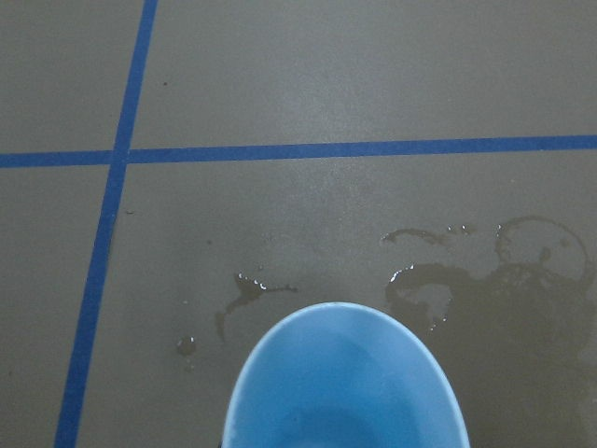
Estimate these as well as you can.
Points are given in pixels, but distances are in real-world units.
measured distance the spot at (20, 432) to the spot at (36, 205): 11.8 centimetres.
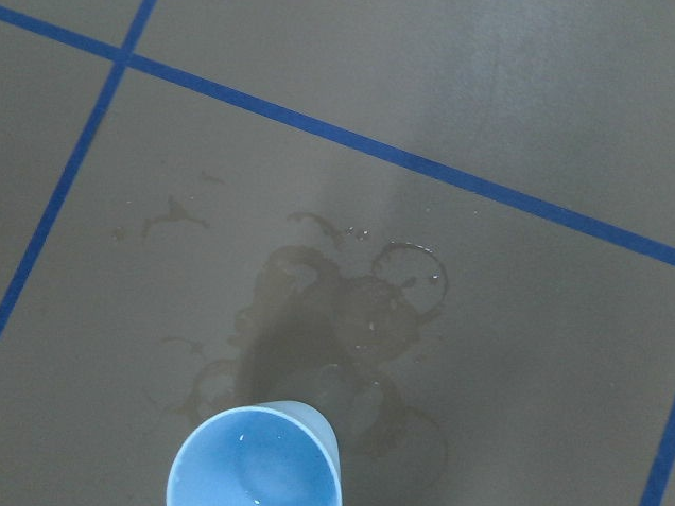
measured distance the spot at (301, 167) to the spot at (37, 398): 22.3 centimetres.
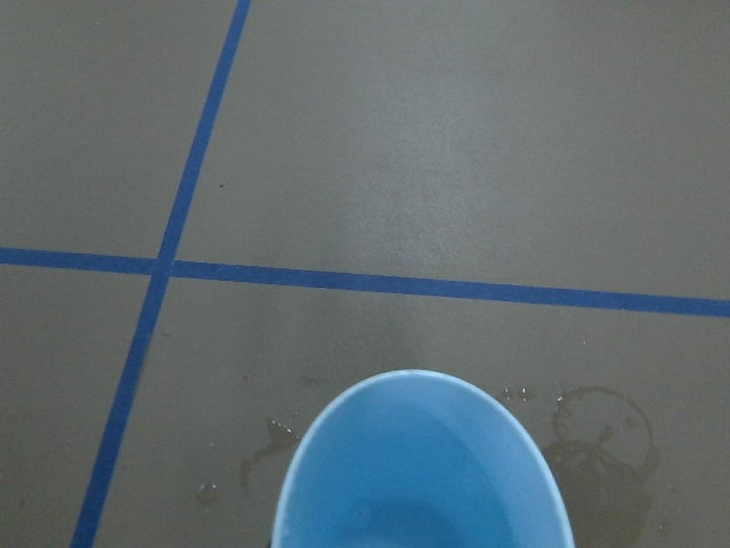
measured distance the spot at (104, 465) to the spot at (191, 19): 30.0 centimetres.
